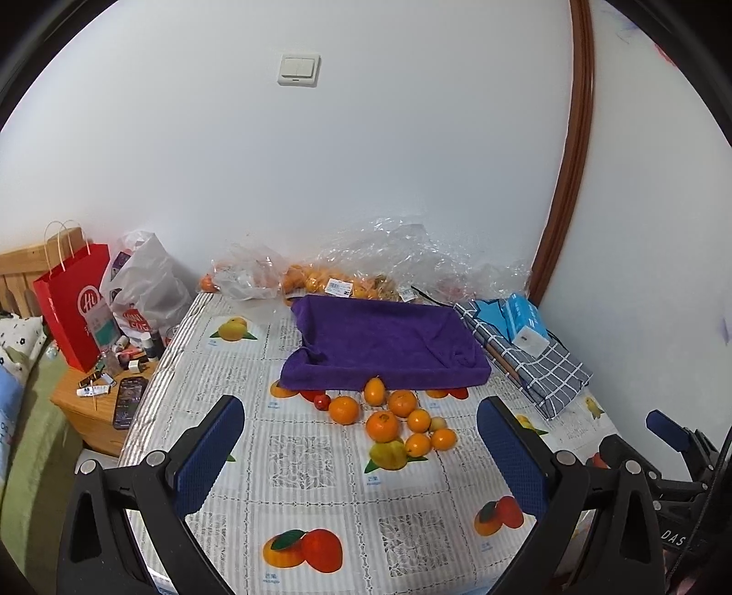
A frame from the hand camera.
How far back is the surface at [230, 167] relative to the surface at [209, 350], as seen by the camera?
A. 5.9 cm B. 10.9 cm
B
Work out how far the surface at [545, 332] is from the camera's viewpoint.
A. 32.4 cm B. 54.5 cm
B
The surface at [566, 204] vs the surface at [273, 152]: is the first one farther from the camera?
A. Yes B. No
A
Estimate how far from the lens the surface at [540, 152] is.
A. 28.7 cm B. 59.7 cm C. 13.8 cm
B
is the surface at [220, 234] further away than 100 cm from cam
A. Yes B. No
B
